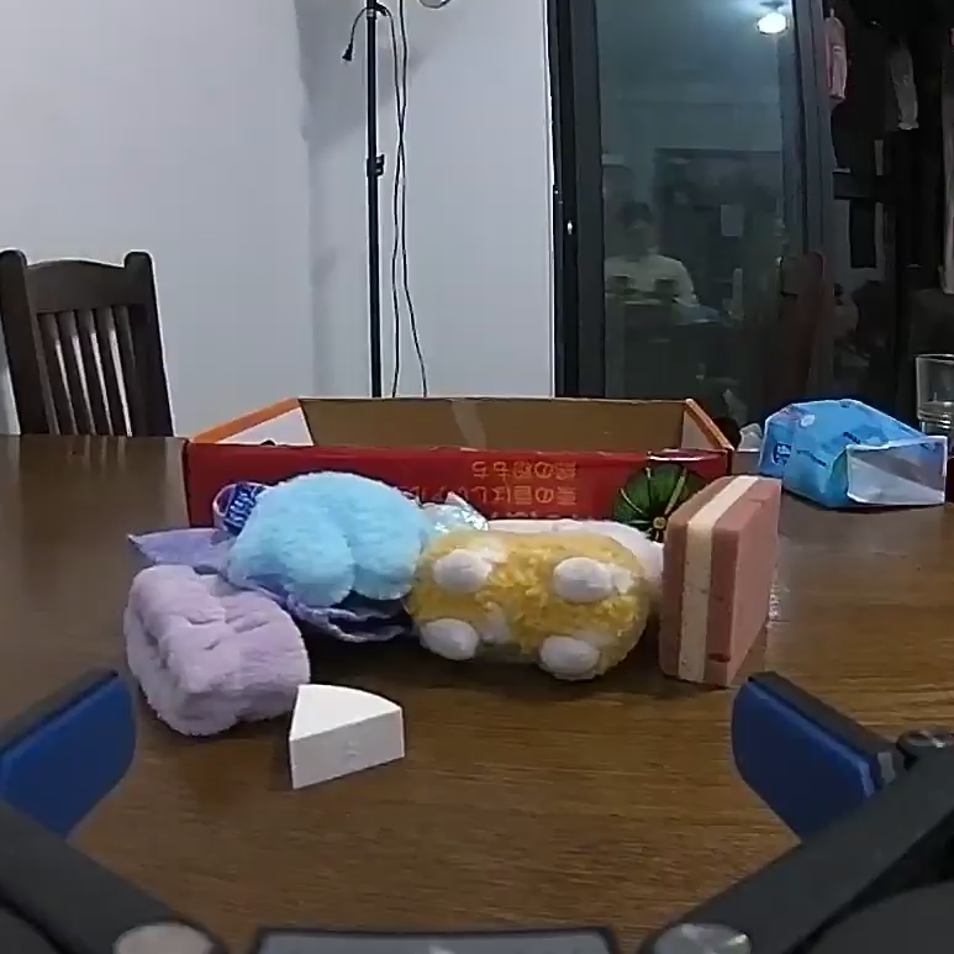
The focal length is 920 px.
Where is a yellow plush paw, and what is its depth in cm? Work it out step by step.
Position in the image: (533, 591)
Edges: (414, 581), (653, 610)
Size in pixels = sqrt((653 - 414)^2 + (610 - 581)^2) = 241 px
Physical size ≈ 9.9 cm
Depth = focal length * physical size / size in pixels = 920 * 9.9 / 241 = 37.8 cm
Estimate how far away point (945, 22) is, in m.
2.18
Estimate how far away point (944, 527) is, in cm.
56.3
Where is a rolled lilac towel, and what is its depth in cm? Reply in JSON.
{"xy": [212, 665], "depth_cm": 31.6}
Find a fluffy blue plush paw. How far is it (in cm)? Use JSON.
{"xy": [330, 536], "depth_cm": 38.6}
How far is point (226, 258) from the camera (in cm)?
175.6
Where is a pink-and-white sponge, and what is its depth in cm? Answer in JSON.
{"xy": [718, 579], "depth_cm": 34.8}
